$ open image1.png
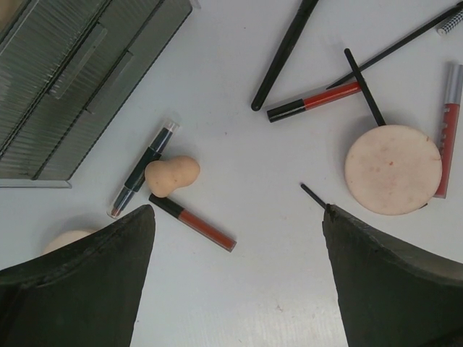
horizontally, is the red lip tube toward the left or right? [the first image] right
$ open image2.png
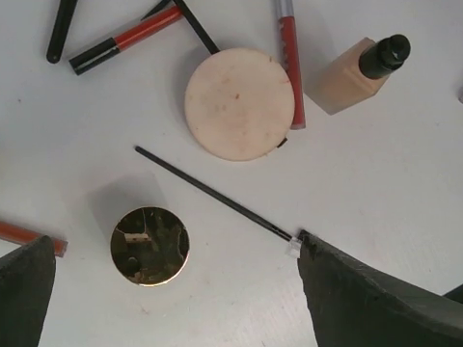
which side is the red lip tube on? left
